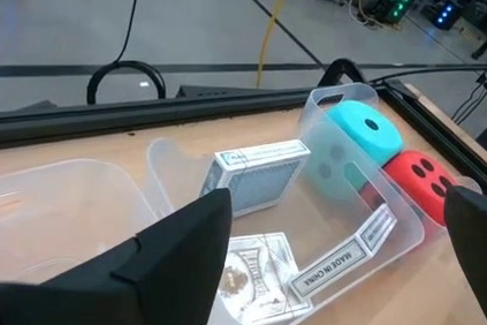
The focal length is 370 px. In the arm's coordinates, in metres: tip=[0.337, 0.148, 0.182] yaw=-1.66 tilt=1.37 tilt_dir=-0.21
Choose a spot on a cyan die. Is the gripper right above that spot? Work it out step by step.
Cyan die: pixel (367, 130)
Where the gripper would land: below the picture
Gap right in the picture ≈ 0.112 m
Gap up in the picture ≈ 0.238 m
Picture right, in the arm's axes = (cos(yaw), sin(yaw)) = (cos(-1.66), sin(-1.66)) = (-0.089, -0.996)
Picture up, in the arm's axes = (-sin(yaw), cos(yaw)) = (0.996, -0.089)
Move = gap right · picture right + gap up · picture up = 0.112 · (-0.089, -0.996) + 0.238 · (0.996, -0.089) = (0.227, -0.133) m
Goal = tip + move = (0.337, 0.148) + (0.227, -0.133) = (0.564, 0.015) m
Distance to move = √(0.227² + (-0.133)²) = 0.263 m
Lined up (within 0.02 m)? 0.263 ≥ 0.02, so no
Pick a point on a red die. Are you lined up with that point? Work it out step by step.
Red die: pixel (419, 176)
Where the gripper would land: below the picture
Gap right in the picture ≈ 0.165 m
Gap up in the picture ≈ 0.196 m
Picture right, in the arm's axes = (cos(yaw), sin(yaw)) = (cos(-1.66), sin(-1.66)) = (-0.089, -0.996)
Picture up, in the arm's axes = (-sin(yaw), cos(yaw)) = (0.996, -0.089)
Move = gap right · picture right + gap up · picture up = 0.165 · (-0.089, -0.996) + 0.196 · (0.996, -0.089) = (0.181, -0.182) m
Goal = tip + move = (0.337, 0.148) + (0.181, -0.182) = (0.518, -0.034) m
Distance to move = √(0.181² + (-0.182)²) = 0.257 m
Lined up (within 0.02 m)? 0.257 ≥ 0.02, so no
